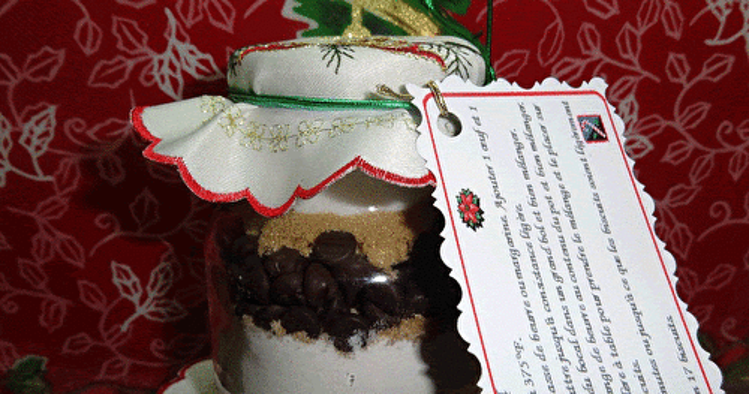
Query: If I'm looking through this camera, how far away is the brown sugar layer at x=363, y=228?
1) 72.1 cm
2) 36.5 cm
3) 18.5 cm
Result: 2
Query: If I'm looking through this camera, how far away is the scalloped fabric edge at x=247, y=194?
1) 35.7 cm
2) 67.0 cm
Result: 1
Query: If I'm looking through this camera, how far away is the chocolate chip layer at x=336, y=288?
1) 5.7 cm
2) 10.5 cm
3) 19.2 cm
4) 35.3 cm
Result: 4
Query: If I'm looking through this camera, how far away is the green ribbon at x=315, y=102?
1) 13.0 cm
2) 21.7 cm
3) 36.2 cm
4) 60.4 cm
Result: 3
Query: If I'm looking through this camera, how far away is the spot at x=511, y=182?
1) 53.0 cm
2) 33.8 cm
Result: 2
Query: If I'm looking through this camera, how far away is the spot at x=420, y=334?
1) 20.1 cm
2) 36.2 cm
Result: 2
